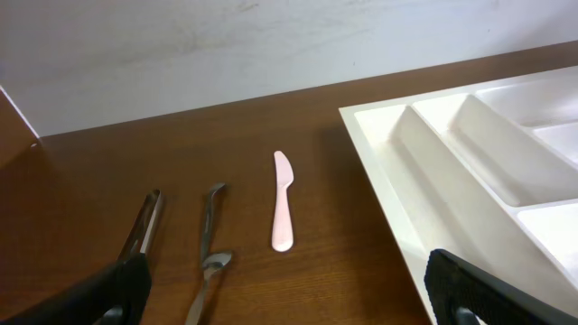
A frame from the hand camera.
Measured in 3D, the distance from the point at (35, 180) to the point at (547, 143) is 726 mm.
The distance from the point at (263, 208) to the point at (457, 178) is 210 mm.
Measured from the camera, the point at (83, 29) is 520 mm away.
When the point at (35, 180) and the point at (457, 178) are compared by camera distance, the farther is the point at (35, 180).
Looking through the camera, the point at (263, 208) is about 345 mm away.
In this photo, of the point at (209, 122) and the point at (547, 143), the one closer to the camera is the point at (547, 143).
Relative to the camera, the point at (532, 242) sits at a depth of 206 mm.
